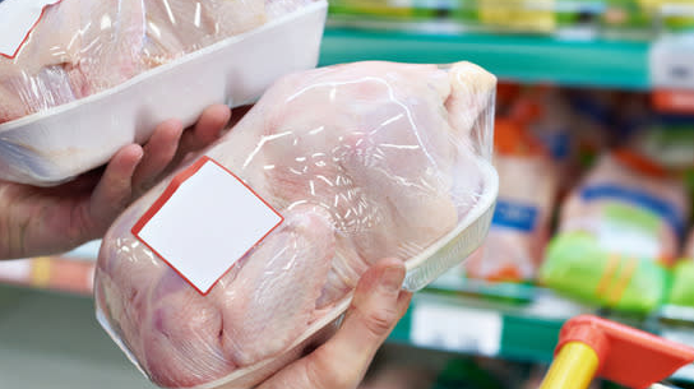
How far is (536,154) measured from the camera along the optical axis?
143 cm

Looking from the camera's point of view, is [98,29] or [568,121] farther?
[568,121]

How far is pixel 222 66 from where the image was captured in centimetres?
69

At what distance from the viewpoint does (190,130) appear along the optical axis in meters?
0.77

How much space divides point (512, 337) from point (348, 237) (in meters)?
0.70

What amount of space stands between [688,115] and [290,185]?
1.06 m

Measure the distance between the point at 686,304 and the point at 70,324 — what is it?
4.50ft

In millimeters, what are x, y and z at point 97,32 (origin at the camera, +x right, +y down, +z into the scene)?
(-187, -121, 626)

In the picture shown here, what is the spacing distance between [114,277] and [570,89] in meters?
1.14

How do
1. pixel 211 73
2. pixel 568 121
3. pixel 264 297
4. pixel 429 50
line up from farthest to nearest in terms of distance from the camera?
pixel 568 121 → pixel 429 50 → pixel 211 73 → pixel 264 297

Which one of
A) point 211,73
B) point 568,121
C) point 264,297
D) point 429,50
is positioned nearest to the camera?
point 264,297

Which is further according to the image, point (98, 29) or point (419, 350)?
point (419, 350)

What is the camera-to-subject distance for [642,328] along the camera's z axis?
119 centimetres

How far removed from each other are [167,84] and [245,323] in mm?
214

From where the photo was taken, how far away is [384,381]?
1.54 m

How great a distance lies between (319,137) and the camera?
2.04ft

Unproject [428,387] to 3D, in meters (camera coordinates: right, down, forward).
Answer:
(0.15, 0.36, 1.59)

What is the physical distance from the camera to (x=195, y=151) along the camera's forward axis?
2.44 ft

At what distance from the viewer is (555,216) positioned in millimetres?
1463

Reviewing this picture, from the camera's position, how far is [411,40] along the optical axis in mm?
1254

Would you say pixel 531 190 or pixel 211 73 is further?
pixel 531 190

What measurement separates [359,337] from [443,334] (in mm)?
696

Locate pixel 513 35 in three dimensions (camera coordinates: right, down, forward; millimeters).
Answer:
(252, -241, 1276)
